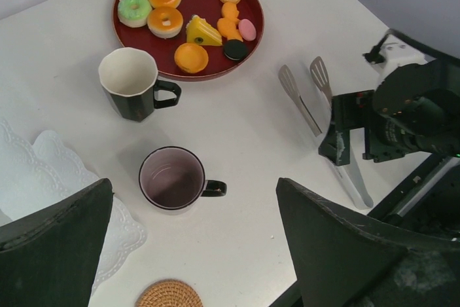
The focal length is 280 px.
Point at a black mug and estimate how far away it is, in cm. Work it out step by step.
Pixel: (128, 82)
Endpoints: (116, 49), (155, 109)
Size in the image = √((155 - 116)² + (109 - 49)²) = 72 px
Actual size ≈ 10.5 cm
Distance from the camera = focal length × actual size / size in the image = 280 × 10.5 / 72 = 40.8 cm
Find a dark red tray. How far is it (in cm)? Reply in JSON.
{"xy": [207, 9], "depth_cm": 59.2}
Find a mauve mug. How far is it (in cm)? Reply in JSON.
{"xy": [172, 178], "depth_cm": 45.0}
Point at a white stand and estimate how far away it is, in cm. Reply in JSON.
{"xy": [17, 169], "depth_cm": 31.8}
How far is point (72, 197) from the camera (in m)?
0.114
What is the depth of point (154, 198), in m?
0.443
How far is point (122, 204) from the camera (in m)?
0.435
